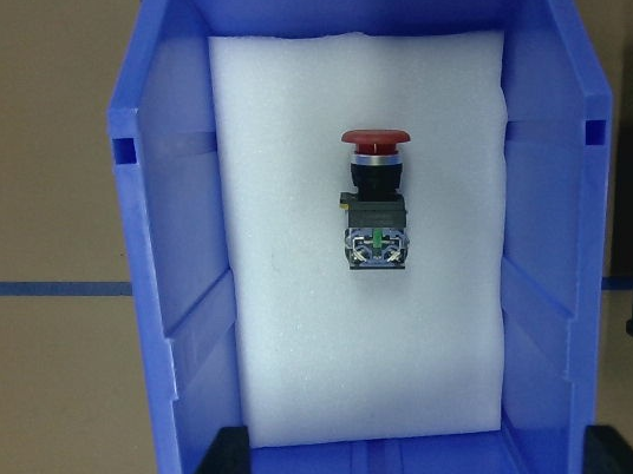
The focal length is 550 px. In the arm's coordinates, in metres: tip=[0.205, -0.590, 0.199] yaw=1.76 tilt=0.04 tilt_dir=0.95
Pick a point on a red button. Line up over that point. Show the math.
Red button: pixel (371, 143)
Where the gripper would land: (392, 289)
Error right in the image ~ -0.011 m
Error up in the image ~ 0.090 m
Image right, in the arm's axes = (cos(yaw), sin(yaw)) = (cos(1.76), sin(1.76)) = (-0.188, 0.982)
Image up, in the arm's axes = (-sin(yaw), cos(yaw)) = (-0.982, -0.188)
Move = error right * image right + error up * image up = -0.011 * (-0.188, 0.982) + 0.090 * (-0.982, -0.188) = (-0.086, -0.028) m
Goal = tip + move = (0.205, -0.590) + (-0.086, -0.028) = (0.119, -0.618) m
Length of the move = sqrt((-0.086)**2 + (-0.028)**2) = 0.090 m
Lined up before moving (within 0.02 m)? 0.090 >= 0.02, so no
